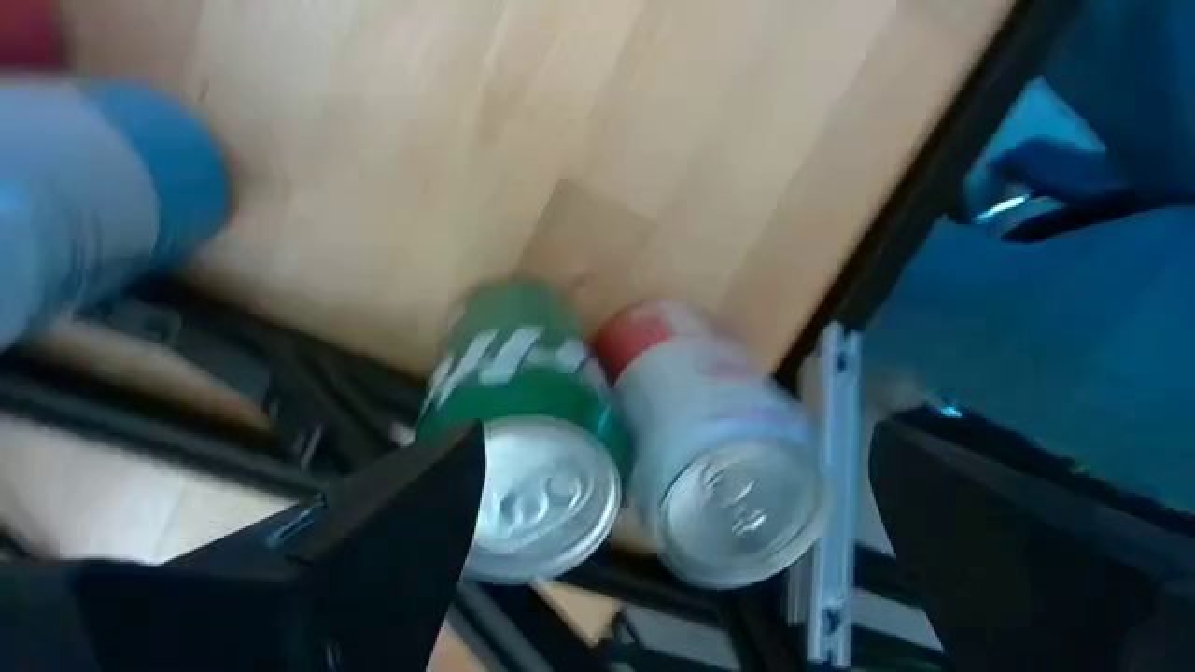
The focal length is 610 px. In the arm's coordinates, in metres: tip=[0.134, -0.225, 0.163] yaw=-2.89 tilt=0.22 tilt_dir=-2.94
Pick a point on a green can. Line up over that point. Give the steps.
Green can: pixel (516, 379)
Spot straight below the gripper: (543, 252)
Gap right in the picture ~ -0.022 m
Gap up in the picture ~ -0.016 m
Picture right, in the arm's axes = (cos(yaw), sin(yaw)) = (cos(-2.89), sin(-2.89)) = (-0.969, -0.249)
Picture up, in the arm's axes = (-sin(yaw), cos(yaw)) = (0.249, -0.969)
Move = gap right * picture right + gap up * picture up = -0.022 * (-0.969, -0.249) + (-0.016) * (0.249, -0.969) = (0.017, 0.021) m
New position = tip + move = (0.134, -0.225) + (0.017, 0.021) = (0.151, -0.204) m
Length of the move = sqrt(0.017**2 + 0.021**2) = 0.027 m
Lined up before the move (within 0.02 m)? 0.027 >= 0.02, so no
